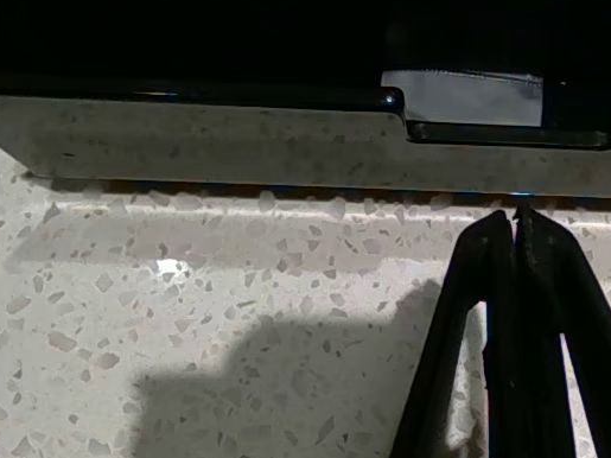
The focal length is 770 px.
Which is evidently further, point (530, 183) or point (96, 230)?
point (96, 230)

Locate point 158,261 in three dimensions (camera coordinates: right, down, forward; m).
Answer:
(-0.034, 0.008, 0.196)

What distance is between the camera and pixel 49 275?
19.9cm

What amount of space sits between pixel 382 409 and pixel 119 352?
63mm

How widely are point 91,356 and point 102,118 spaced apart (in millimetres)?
63

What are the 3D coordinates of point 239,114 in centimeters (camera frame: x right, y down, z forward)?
(-1.1, -2.1, 14.8)

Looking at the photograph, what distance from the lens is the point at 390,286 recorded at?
18.6 centimetres

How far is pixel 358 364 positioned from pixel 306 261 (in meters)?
0.029

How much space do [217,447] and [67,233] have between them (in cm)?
6.5

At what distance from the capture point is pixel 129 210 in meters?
0.202

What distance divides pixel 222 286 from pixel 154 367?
0.079ft

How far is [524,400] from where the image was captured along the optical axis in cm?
8.8

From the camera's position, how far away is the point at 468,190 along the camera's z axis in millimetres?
177

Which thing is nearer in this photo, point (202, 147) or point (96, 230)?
point (202, 147)

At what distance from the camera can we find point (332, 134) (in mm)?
154

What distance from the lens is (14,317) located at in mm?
197

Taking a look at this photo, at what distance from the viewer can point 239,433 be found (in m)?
0.180

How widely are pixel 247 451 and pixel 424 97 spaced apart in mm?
91

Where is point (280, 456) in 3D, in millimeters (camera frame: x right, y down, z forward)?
(-5, 52, 177)

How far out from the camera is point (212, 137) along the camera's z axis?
0.162 metres
